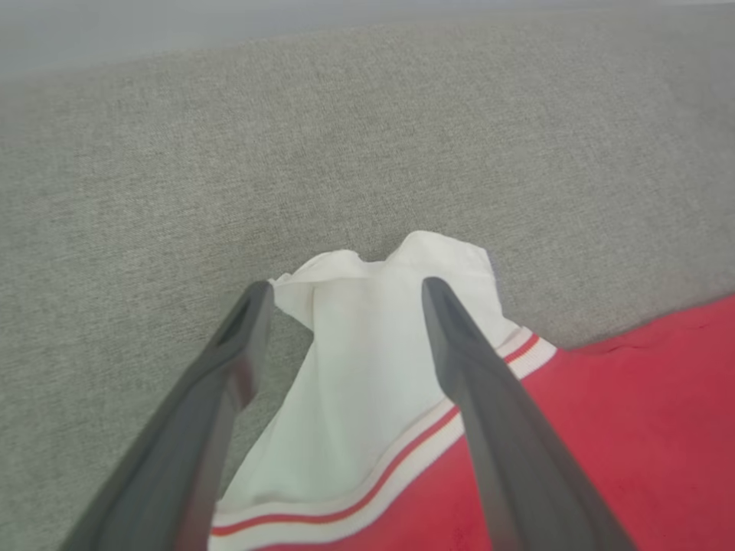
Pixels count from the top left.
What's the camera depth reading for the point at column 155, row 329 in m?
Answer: approximately 0.165 metres
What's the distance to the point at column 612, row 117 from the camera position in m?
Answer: approximately 0.246 metres
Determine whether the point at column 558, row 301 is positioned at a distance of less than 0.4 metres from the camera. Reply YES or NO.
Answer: YES
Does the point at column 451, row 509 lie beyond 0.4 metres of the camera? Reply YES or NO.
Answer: NO
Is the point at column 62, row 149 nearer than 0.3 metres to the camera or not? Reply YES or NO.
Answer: YES
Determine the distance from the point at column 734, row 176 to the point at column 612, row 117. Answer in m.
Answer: approximately 0.103 metres
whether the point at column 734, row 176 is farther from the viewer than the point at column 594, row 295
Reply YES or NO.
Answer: YES
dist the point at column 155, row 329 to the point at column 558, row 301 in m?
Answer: approximately 0.202 metres
